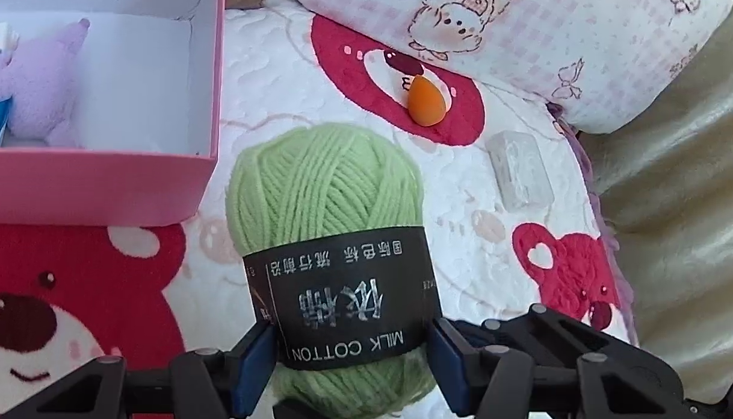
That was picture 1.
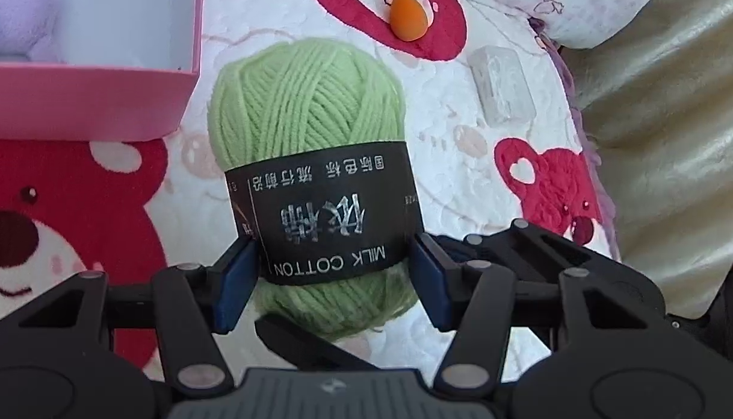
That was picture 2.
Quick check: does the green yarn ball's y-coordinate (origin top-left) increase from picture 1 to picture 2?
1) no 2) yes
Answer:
1
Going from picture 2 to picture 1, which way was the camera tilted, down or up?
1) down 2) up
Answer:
2
